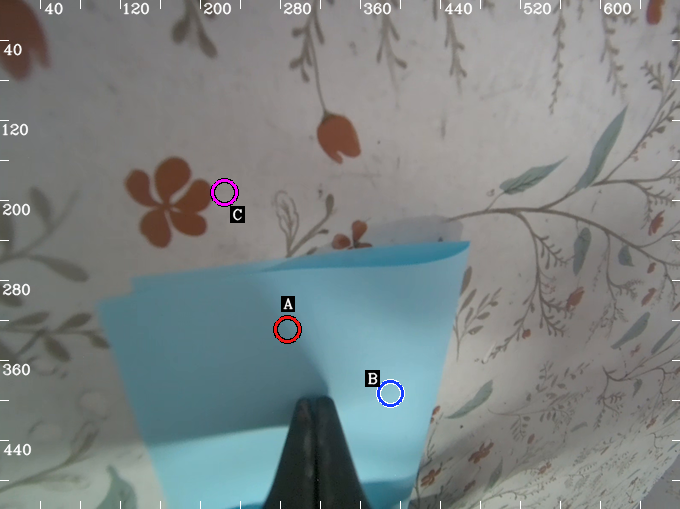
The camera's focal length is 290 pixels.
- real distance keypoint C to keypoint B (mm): 89
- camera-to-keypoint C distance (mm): 60
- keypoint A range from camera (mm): 79
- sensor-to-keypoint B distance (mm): 108
